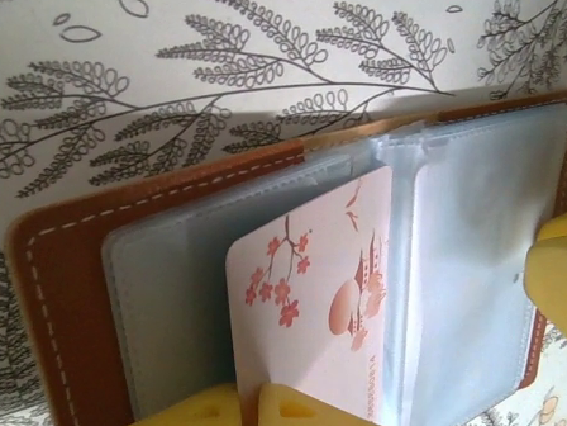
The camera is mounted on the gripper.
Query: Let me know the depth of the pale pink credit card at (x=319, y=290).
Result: Maybe 0.100 m.
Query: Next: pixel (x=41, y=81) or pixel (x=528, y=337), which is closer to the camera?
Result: Pretty sure it's pixel (x=41, y=81).
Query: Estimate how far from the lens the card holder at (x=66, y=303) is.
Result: It's roughly 0.076 m from the lens.
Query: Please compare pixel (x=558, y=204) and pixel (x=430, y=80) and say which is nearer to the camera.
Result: It's pixel (x=430, y=80).
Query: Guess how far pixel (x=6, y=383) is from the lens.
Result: Roughly 0.089 m.
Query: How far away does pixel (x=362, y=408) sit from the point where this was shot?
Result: It's 0.122 m away.
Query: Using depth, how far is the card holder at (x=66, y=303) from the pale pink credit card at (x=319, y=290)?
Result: Roughly 0.048 m in a straight line.
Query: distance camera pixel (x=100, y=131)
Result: Approximately 0.085 m.
